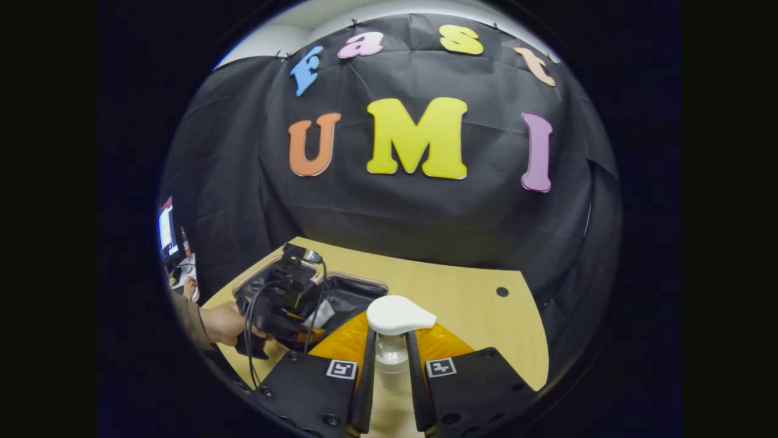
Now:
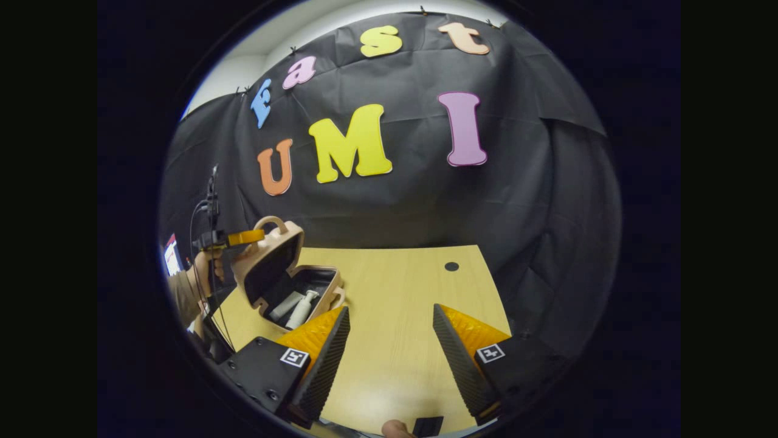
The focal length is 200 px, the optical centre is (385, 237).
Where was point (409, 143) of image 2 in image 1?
[488, 152]
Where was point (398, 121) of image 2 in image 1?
[478, 125]
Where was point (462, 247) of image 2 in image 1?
[510, 272]
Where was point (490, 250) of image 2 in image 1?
[530, 278]
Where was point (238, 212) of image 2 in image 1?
[251, 186]
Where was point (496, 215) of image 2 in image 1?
[544, 244]
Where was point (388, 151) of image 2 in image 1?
[464, 155]
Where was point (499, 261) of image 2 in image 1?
[534, 289]
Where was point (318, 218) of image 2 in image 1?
[356, 214]
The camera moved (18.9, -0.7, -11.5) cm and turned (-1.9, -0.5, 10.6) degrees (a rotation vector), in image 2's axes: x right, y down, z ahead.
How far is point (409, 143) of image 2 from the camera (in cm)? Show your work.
In image 1: (488, 152)
Lens distortion: too large to triangulate
Estimated depth ≈ 65.9 cm
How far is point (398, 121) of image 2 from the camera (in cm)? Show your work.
In image 1: (478, 125)
Lens distortion: too large to triangulate
Estimated depth ≈ 62.3 cm
